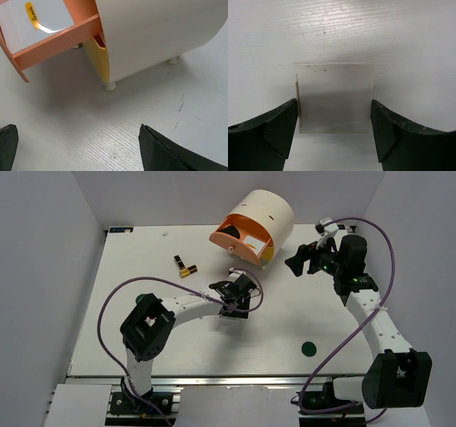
For this image, determine the depth of the point at (x=185, y=65). Tell me briefly.
Answer:
I'd say 17.5 in.
Depth to the point at (x=57, y=89), please. Tell me briefly.
Answer:
Somewhere near 16.9 in.
Out of the point at (x=161, y=147) and the point at (x=61, y=164), which is closer in? Tell me briefly.
Answer:
It's the point at (x=161, y=147).
Could you check if the point at (x=97, y=163) is closer to the camera than 7 in?
Answer:
No
How long would a straight line from the point at (x=161, y=147) to the point at (x=139, y=38) be? Tell me briefly.
Answer:
The distance is about 7.0 in.
